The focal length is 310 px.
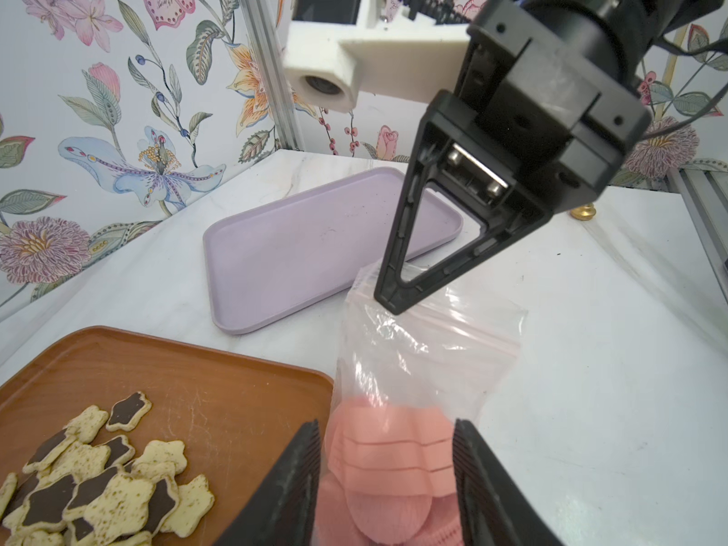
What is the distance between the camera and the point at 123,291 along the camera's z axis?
1.281 feet

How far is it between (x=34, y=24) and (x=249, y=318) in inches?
16.46

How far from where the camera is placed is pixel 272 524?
0.206 feet

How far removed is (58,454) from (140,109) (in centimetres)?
45.3

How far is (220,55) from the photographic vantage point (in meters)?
0.58

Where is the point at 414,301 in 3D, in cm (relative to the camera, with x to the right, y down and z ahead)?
(2.3, 1.2, 13.6)

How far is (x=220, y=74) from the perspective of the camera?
58.5cm

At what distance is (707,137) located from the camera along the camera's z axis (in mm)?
389

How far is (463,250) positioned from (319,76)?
0.10m

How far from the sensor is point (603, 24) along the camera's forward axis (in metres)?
0.10

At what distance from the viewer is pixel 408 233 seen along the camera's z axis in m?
0.13

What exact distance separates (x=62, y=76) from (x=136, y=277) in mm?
257

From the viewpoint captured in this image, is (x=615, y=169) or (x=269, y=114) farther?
(x=269, y=114)

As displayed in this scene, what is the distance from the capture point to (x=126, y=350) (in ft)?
1.04

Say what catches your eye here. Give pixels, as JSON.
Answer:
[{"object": "pink discs", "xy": [390, 454]}]

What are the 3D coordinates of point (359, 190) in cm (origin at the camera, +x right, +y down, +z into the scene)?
(-0.5, -12.3, 48.6)

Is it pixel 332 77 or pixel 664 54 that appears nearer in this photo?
pixel 332 77

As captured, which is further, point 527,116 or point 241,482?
point 241,482
